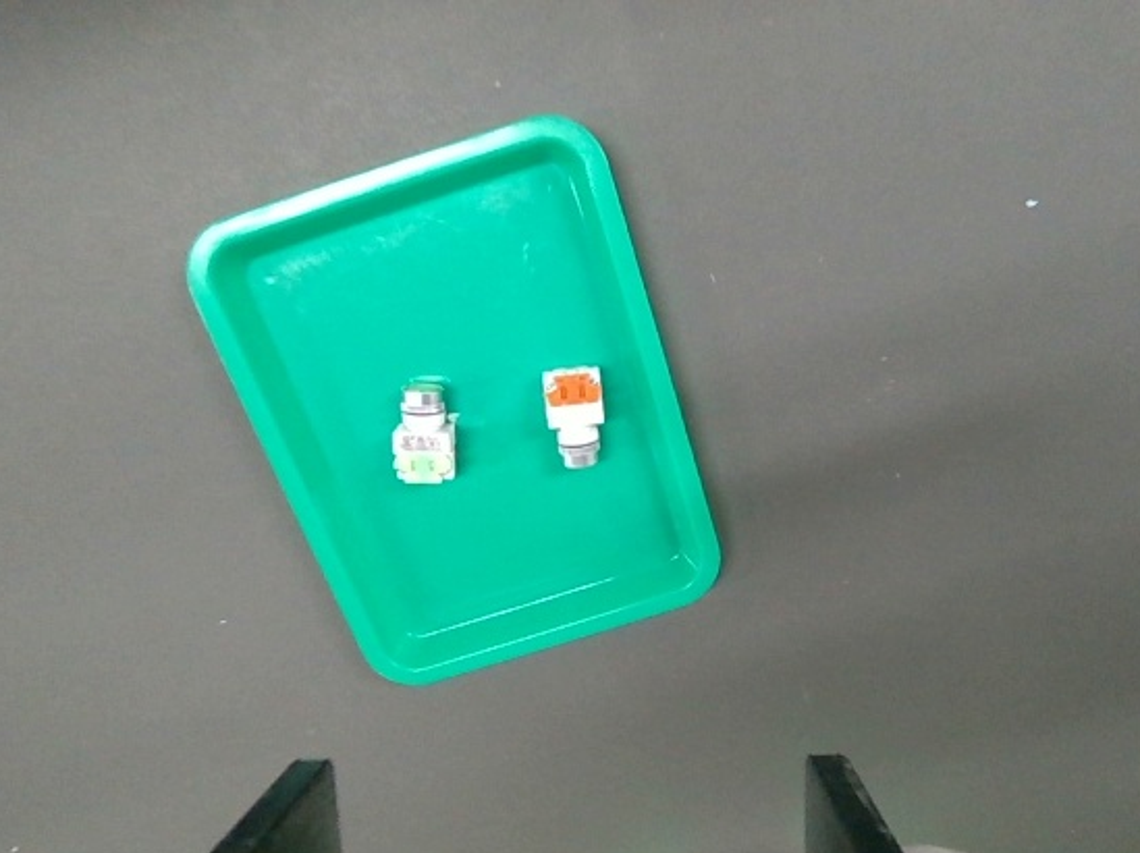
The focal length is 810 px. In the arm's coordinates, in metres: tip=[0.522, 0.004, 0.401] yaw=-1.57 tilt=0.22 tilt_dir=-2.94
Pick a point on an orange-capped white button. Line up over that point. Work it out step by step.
Orange-capped white button: at (574, 414)
Spot straight below the gripper: (581, 425)
Gap right in the image ~ -0.004 m
Gap up in the image ~ 0.008 m
Image right, in the arm's axes = (cos(yaw), sin(yaw)) = (cos(-1.57), sin(-1.57)) = (0.001, -1.000)
Image up, in the arm's axes = (-sin(yaw), cos(yaw)) = (1.000, 0.001)
Move = gap right * image right + gap up * image up = -0.004 * (0.001, -1.000) + 0.008 * (1.000, 0.001) = (0.008, 0.004) m
New position = tip + move = (0.522, 0.004) + (0.008, 0.004) = (0.530, 0.008) m
Distance to move = sqrt(0.008**2 + 0.004**2) = 0.009 m
Already lined up (within 0.02 m)? 0.009 < 0.02, so yes
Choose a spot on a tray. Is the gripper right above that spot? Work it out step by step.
Tray: at (516, 270)
Spot straight below the gripper: (581, 425)
Gap right in the image ~ -0.039 m
Gap up in the image ~ 0.099 m
Image right, in the arm's axes = (cos(yaw), sin(yaw)) = (cos(-1.57), sin(-1.57)) = (0.001, -1.000)
Image up, in the arm's axes = (-sin(yaw), cos(yaw)) = (1.000, 0.001)
Move = gap right * image right + gap up * image up = -0.039 * (0.001, -1.000) + 0.099 * (1.000, 0.001) = (0.099, 0.039) m
New position = tip + move = (0.522, 0.004) + (0.099, 0.039) = (0.621, 0.043) m
Distance to move = sqrt(0.099**2 + 0.039**2) = 0.106 m
Lined up (within 0.02 m)? 0.106 >= 0.02, so no
